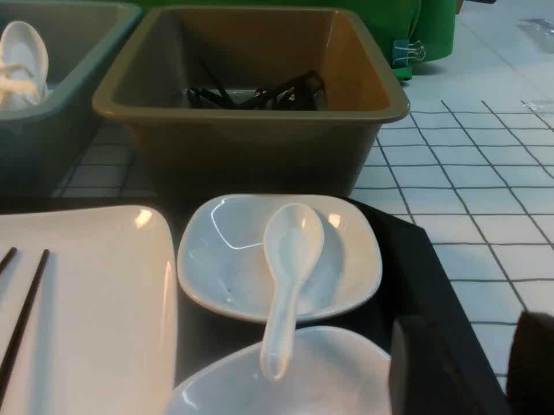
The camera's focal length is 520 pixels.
Q: Taking depth into account, what's the distance between the spot at pixel (x=128, y=304) and the spot at pixel (x=317, y=53)? Use m.
A: 0.404
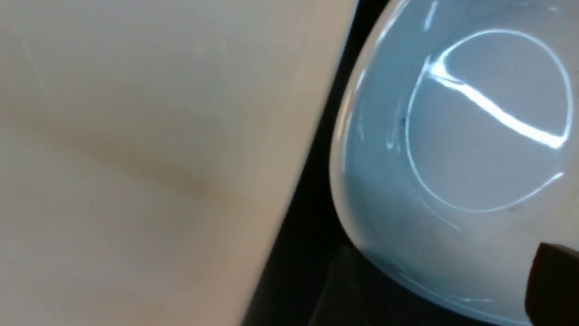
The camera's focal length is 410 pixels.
Q: Taking depth into account, what's the distance between the spot at pixel (x=188, y=211) and the spot at pixel (x=155, y=163)? Use m.
A: 0.019
